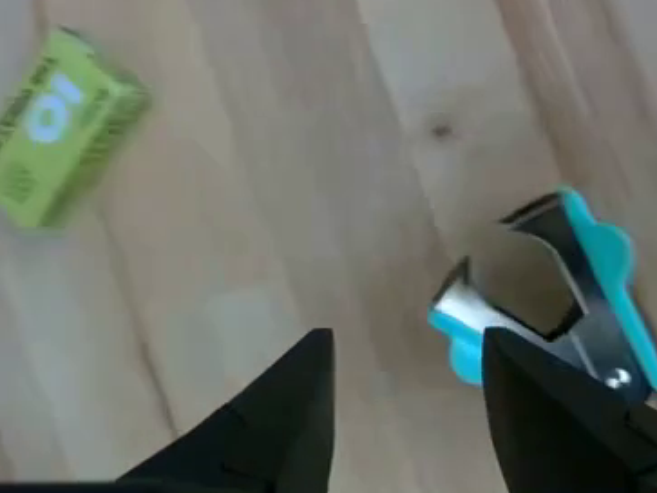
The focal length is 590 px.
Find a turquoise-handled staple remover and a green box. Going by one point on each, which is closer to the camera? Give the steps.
Turquoise-handled staple remover: at (599, 341), depth ≈ 12.5 cm
Green box: at (73, 111), depth ≈ 15.7 cm
Comparison: 12.5 < 15.7
Closer to the camera: turquoise-handled staple remover
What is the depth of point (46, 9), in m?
0.168
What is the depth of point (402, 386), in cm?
15.6
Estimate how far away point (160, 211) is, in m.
0.167
